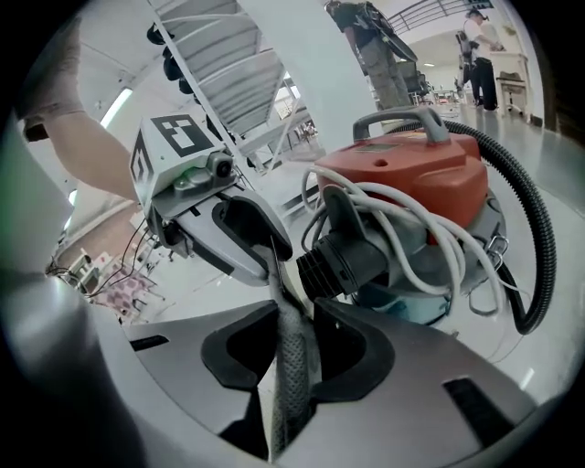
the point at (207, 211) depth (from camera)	11.2 centimeters.
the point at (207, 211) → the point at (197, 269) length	143.4 centimeters.
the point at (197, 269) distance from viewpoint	116.2 centimeters.
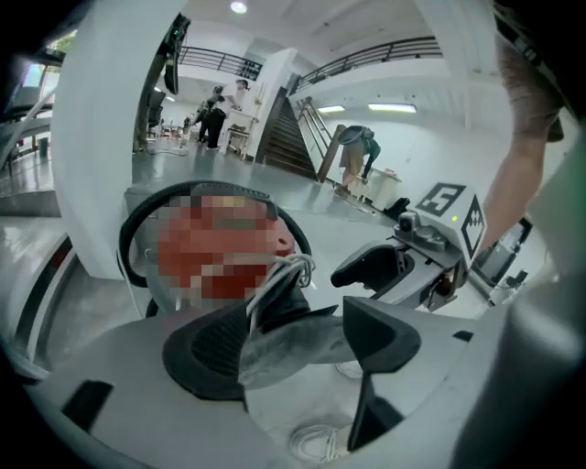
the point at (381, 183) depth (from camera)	262.2 centimeters.
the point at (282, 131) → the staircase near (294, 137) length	33.3 centimeters.
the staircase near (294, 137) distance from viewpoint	301.2 centimeters.
